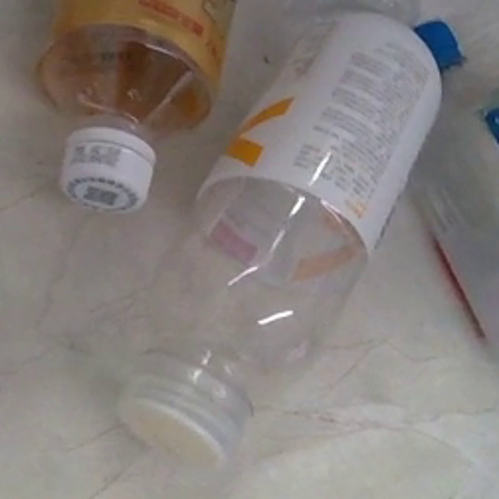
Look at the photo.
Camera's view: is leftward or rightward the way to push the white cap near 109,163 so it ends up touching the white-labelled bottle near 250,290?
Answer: rightward
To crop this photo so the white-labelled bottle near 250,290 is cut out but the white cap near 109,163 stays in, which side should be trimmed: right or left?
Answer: right
